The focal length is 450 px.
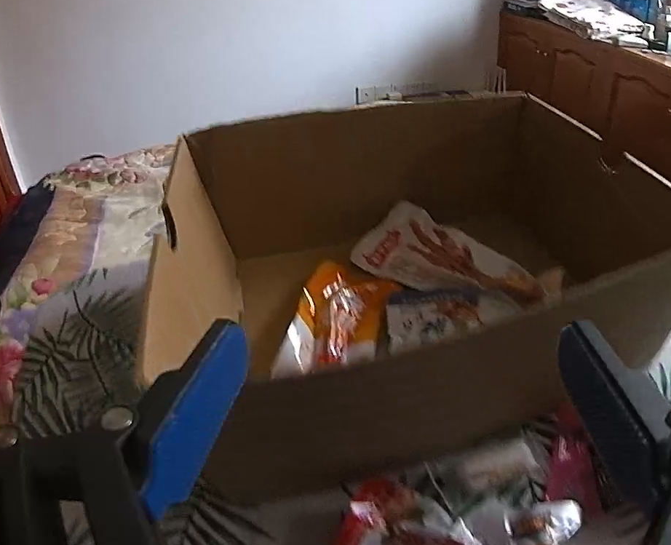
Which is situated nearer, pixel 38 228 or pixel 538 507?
pixel 538 507

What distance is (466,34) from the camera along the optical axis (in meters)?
1.953

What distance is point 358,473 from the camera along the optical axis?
0.743 feet

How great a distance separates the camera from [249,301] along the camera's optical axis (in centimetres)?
36.8

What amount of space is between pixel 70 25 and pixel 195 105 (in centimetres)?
74.0

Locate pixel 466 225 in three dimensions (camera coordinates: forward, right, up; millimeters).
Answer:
(423, 128, 45)

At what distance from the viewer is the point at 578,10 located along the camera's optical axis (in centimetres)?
140.1

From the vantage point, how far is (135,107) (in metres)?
1.836

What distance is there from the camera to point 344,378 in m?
0.158

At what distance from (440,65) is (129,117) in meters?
1.564

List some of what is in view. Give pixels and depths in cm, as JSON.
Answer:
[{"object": "cardboard box", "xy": [380, 413], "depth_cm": 18.3}, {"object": "small white packet", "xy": [439, 319], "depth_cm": 31.3}, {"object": "orange packet", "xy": [330, 319], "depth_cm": 32.1}]

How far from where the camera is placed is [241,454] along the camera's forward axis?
185mm

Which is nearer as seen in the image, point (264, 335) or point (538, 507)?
point (538, 507)

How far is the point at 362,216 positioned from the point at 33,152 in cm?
216.7

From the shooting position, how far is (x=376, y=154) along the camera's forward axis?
1.215 ft

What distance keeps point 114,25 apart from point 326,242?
1832 mm

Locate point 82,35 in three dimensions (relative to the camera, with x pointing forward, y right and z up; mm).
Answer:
(1557, -1183, 977)
